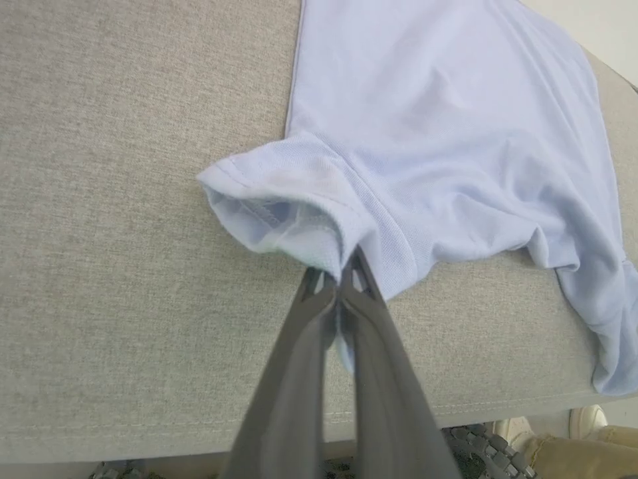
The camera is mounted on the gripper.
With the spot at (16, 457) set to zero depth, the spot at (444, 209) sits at 3 in.
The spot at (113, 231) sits 6 in from the camera.
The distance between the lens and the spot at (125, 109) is 7 in.
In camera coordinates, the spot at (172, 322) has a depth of 7 in.
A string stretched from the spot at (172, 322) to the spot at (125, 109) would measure 4 in.
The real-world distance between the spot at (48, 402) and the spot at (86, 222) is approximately 3 in.
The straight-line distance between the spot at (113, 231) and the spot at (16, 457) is 4 in.
